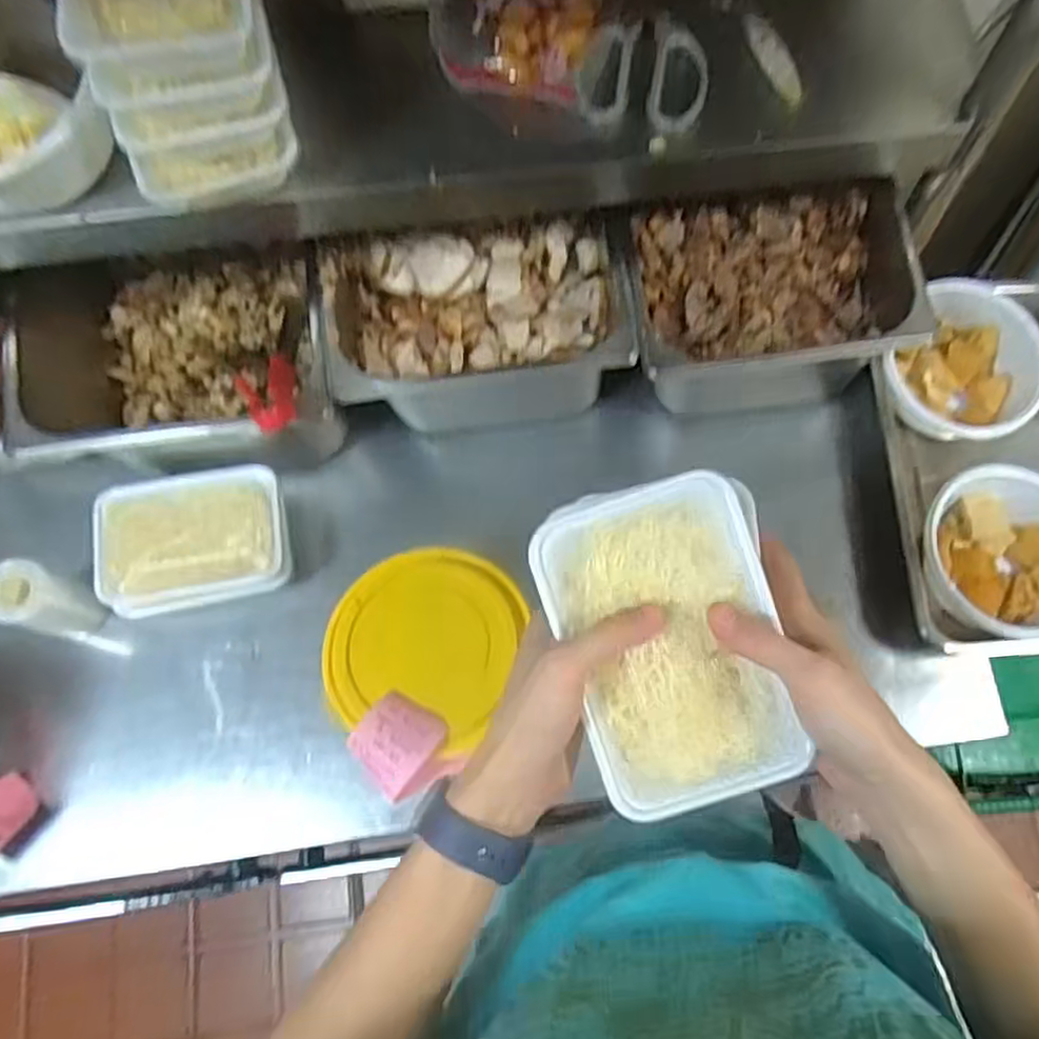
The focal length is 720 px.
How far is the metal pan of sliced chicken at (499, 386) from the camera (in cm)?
68.8
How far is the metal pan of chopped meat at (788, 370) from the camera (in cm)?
70.0
